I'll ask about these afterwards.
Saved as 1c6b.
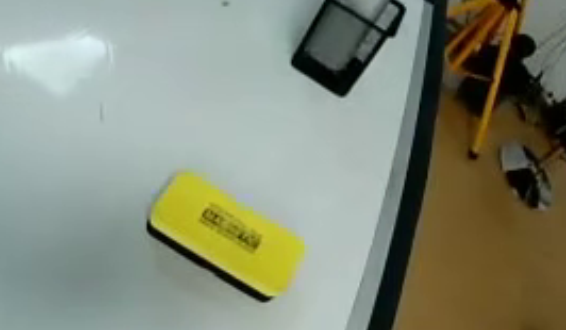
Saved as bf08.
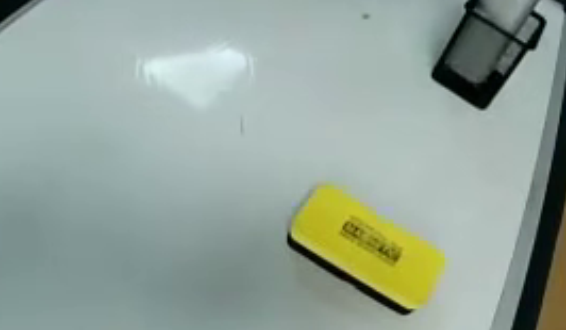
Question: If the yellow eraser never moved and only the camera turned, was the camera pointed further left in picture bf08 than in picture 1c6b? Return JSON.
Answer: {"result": "yes"}

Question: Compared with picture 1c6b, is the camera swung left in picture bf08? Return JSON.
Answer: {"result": "yes"}

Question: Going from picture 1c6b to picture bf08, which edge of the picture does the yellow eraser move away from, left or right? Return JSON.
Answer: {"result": "left"}

